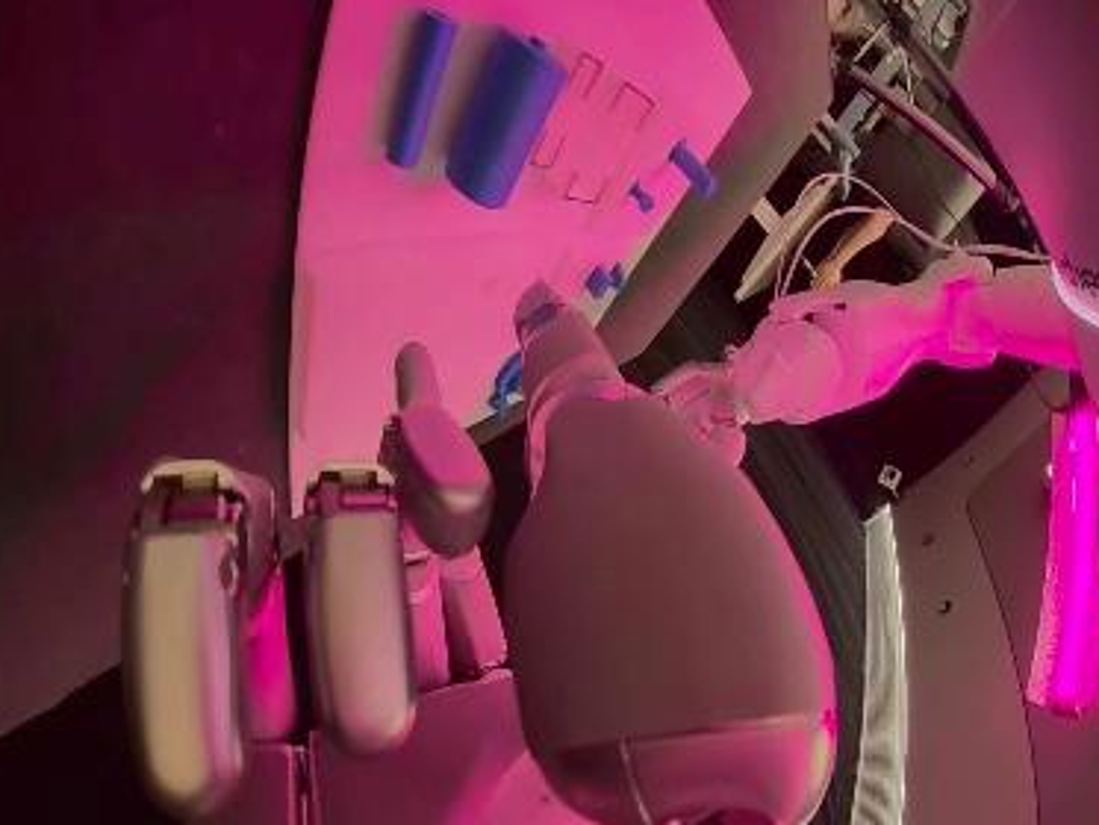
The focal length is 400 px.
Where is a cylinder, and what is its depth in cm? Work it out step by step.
Pixel: (514, 95)
Edges: (467, 196), (538, 41)
Size in pixels = √((538 - 467)² + (196 - 41)²) = 170 px
Real size ≈ 6.0 cm
Distance from the camera = focal length · real size / size in pixels = 400 · 6.0 / 170 = 14.1 cm
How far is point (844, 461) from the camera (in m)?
2.12
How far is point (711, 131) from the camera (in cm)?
30.0
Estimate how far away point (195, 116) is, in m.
0.09
